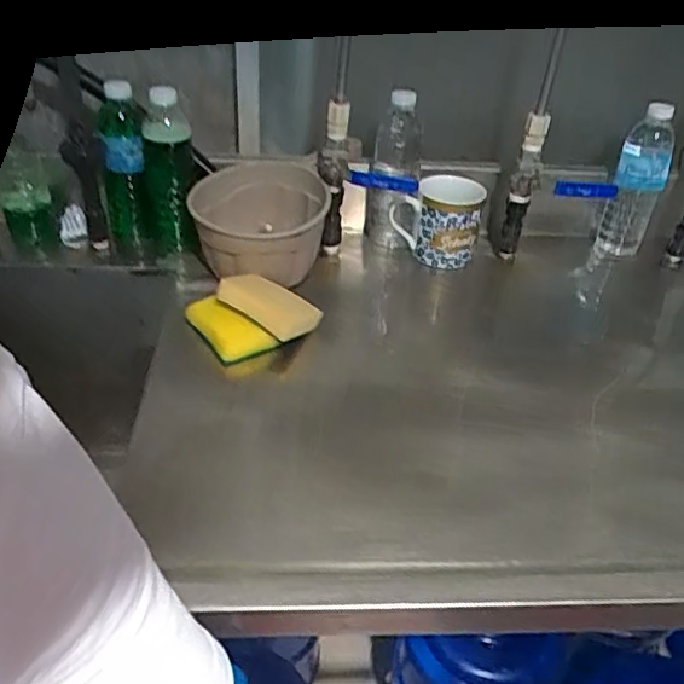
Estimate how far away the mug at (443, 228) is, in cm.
93.8
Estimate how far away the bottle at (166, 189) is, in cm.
88.3
